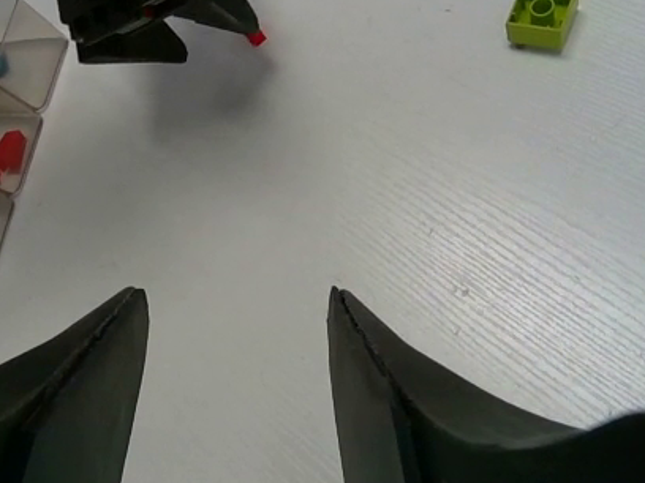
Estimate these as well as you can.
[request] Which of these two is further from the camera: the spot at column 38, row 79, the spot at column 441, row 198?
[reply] spot at column 38, row 79
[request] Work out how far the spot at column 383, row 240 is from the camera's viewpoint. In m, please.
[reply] 0.382
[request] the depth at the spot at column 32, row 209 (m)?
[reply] 0.489
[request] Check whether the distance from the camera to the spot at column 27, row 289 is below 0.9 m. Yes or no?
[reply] yes
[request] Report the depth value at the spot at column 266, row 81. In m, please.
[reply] 0.448
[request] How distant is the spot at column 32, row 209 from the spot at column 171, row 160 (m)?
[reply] 0.135
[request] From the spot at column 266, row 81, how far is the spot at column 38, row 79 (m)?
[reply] 0.228
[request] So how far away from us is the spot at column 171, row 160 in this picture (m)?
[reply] 0.455
